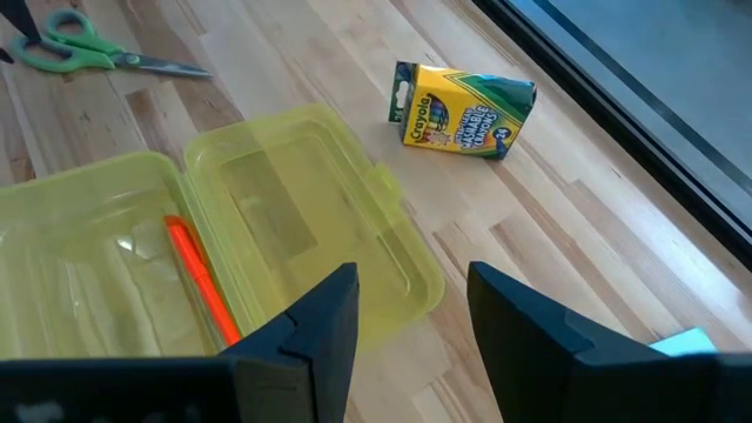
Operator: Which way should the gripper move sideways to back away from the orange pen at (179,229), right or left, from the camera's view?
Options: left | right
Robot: right
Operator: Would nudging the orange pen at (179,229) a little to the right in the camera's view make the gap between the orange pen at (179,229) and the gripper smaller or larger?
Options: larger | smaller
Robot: smaller
